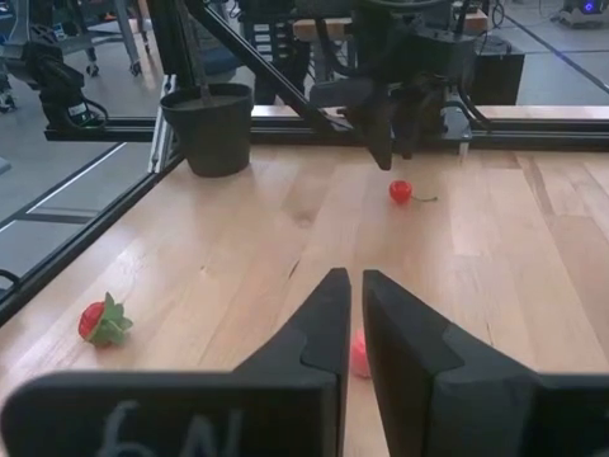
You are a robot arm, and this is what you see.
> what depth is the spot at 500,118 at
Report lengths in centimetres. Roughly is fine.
60 centimetres.
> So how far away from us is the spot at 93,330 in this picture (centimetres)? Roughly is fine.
31 centimetres.
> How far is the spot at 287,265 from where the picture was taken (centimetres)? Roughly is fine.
39 centimetres.
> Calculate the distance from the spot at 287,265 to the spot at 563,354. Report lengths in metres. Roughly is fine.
0.23 metres.
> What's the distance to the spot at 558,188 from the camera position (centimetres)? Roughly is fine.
46 centimetres.
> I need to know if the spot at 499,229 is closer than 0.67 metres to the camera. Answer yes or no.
Yes.
